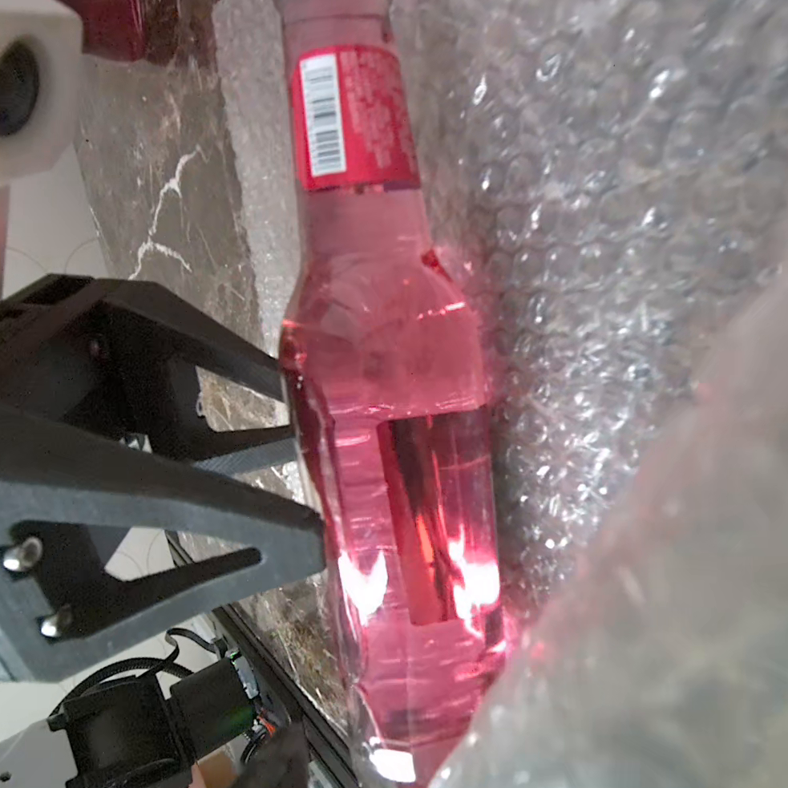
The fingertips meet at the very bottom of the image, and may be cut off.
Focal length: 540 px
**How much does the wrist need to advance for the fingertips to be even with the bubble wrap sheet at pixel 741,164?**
~1.7in

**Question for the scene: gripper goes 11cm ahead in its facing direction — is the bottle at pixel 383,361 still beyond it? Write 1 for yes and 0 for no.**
0

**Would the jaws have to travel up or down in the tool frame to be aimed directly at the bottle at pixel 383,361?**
Up

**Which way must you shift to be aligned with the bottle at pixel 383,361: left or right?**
Left

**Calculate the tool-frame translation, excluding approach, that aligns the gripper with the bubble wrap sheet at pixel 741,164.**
1.9in right, 3.4in up

